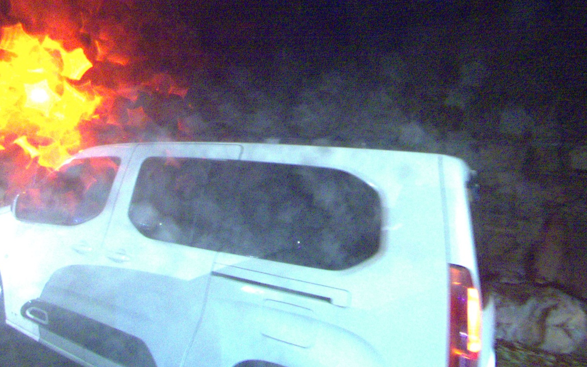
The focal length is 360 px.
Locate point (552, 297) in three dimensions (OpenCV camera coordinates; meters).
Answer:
(2.97, 1.28, 4.28)

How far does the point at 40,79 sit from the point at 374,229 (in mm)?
10667

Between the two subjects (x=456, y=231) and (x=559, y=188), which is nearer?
(x=456, y=231)

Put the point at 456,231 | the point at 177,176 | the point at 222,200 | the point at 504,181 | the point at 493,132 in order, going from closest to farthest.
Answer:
the point at 456,231, the point at 222,200, the point at 177,176, the point at 504,181, the point at 493,132

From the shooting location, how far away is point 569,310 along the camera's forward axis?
4.19m

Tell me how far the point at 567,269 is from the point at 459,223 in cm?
384

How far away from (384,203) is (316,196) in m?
0.36

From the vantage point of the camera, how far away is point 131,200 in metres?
2.32

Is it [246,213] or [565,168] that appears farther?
[565,168]

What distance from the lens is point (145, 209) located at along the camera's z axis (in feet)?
6.77

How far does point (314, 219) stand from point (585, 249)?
413 cm

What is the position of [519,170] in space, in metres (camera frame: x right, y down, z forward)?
(2.88, -0.16, 4.79)

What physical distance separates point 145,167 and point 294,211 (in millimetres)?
1164

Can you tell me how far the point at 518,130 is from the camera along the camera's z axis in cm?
788

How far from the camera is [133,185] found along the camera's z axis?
2311 millimetres

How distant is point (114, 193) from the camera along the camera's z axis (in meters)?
2.35

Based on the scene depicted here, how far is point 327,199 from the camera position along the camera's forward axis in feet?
5.74

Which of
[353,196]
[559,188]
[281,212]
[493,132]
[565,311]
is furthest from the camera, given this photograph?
[493,132]

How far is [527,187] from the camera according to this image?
4.66m

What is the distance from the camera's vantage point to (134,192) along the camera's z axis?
7.65ft

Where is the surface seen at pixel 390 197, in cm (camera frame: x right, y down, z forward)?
(41, 6, 158)

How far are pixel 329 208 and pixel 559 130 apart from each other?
804 centimetres

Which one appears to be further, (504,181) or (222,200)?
(504,181)
